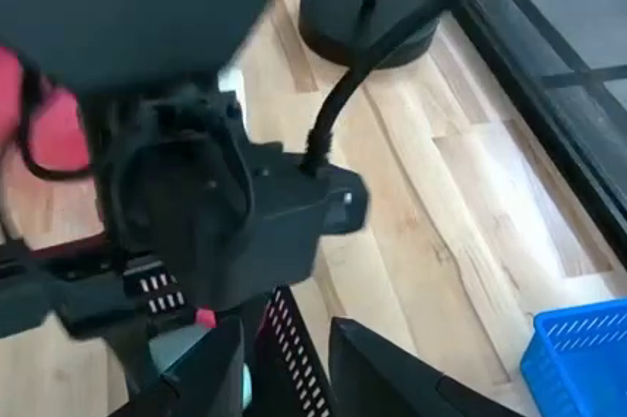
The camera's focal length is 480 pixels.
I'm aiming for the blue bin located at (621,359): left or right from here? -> right
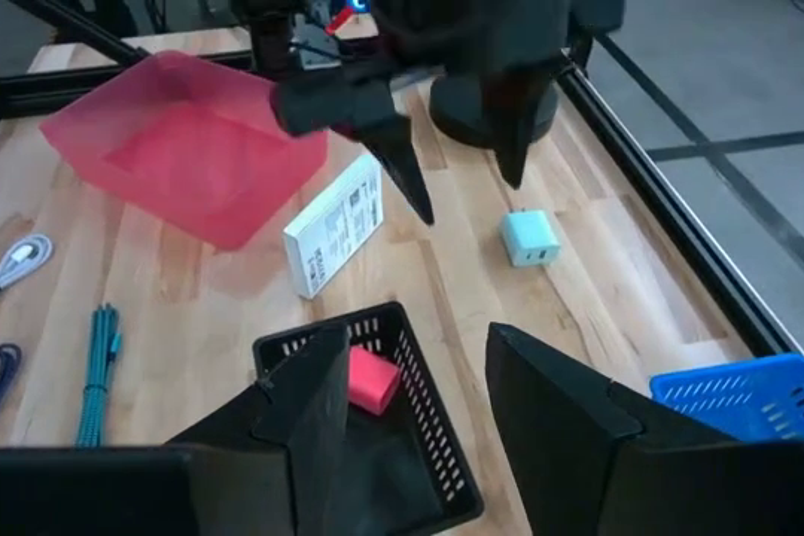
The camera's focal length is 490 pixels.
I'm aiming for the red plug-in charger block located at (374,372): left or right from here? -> left
